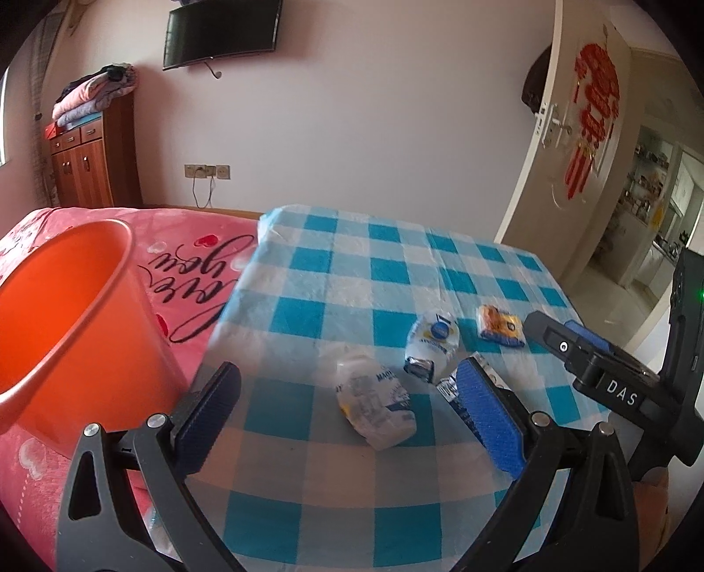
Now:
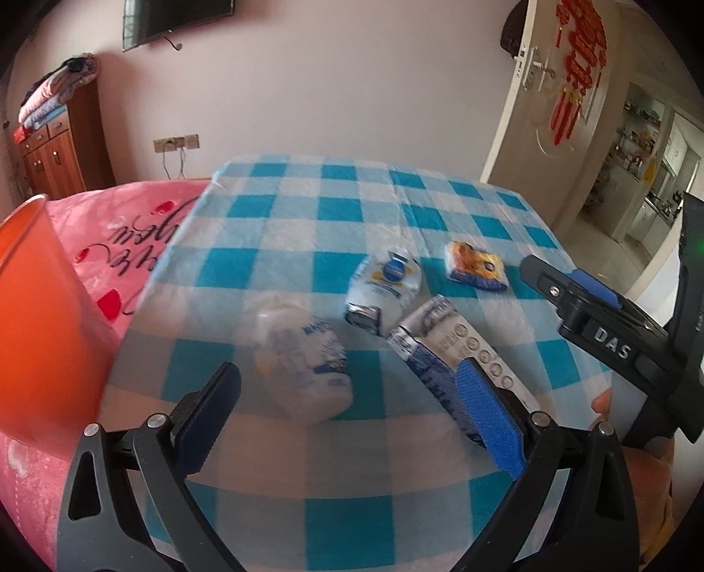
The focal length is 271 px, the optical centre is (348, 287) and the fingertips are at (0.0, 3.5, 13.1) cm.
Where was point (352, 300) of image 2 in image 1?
[411, 354]
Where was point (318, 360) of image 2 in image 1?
[389, 400]
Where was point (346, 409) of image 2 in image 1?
[408, 438]
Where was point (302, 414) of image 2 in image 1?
[380, 442]
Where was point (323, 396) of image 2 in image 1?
[398, 428]
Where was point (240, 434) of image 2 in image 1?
[323, 459]
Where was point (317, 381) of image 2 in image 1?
[394, 417]
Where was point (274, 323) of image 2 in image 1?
[353, 370]
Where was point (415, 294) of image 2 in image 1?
[456, 349]
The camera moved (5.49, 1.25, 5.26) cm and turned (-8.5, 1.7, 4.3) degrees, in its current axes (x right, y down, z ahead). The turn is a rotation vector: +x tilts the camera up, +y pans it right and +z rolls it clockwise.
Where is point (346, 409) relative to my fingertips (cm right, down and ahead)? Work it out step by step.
Same point in image 1: (408, 438)
Lens distortion: too large to triangulate
Depth: about 17.5 cm
Right of the camera: about -0.1 cm
Down from the camera: about 8.5 cm
Offset = (right, down, depth) - fingertips = (-0.1, 8.5, 17.5) - (0.0, 3.5, 13.1) = (-0.1, 5.0, 4.4) cm
Would the fingertips close on that exact spot? no
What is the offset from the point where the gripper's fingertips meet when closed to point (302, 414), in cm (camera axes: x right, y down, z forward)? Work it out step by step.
Same point in image 1: (380, 442)
Lens distortion: too large to triangulate
Depth: about 15.1 cm
Right of the camera: about -2.8 cm
Down from the camera: about 7.8 cm
Offset = (right, down, depth) - fingertips = (-2.8, 7.8, 15.1) - (0.0, 3.5, 13.1) = (-2.8, 4.3, 2.0) cm
Would the fingertips close on that exact spot? no
